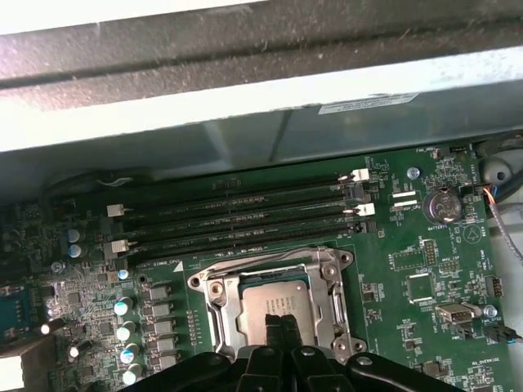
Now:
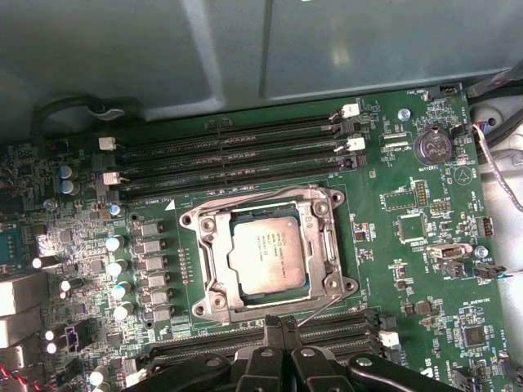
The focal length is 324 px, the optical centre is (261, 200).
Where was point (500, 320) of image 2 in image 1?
[509, 380]
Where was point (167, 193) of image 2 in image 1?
[175, 255]
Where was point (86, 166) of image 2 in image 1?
[94, 227]
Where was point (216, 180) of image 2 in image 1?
[224, 241]
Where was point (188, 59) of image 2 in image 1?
[199, 145]
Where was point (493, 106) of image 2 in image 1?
[503, 159]
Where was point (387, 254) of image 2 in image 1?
[396, 314]
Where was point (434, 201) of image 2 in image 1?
[443, 260]
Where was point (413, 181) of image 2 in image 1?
[422, 240]
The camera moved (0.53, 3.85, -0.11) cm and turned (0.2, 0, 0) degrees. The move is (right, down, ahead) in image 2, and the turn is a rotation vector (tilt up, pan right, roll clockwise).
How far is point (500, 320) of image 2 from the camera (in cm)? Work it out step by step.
In image 1: (509, 380)
Lens distortion: small
Corrected for the turn = (509, 380) rotated by (-0.2, 0, 0) degrees = (509, 381)
Disparity in y = 381 - 320 = 61 px
Pixels from centre = 381 - 200 = 181 px
Depth = (focal length · move down - pixels from centre · move ahead) / disparity = (324 · 3.85 - 181 · (-0.11)) / 61 = (1247.4 - (-19.91)) / 61 = 1267.31 / 61 = 20.8 cm
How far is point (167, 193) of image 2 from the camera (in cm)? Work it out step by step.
In image 1: (175, 255)
Lens distortion: small
Corrected for the turn = (175, 255) rotated by (-0.2, 0, 0) degrees = (175, 256)
Disparity in y = 256 - 193 = 63 px
Pixels from centre = 256 - 200 = 56 px
Depth = (focal length · move down - pixels from centre · move ahead) / disparity = (324 · 3.85 - 56 · (-0.11)) / 63 = (1247.4 - (-6.16)) / 63 = 1253.56 / 63 = 19.9 cm
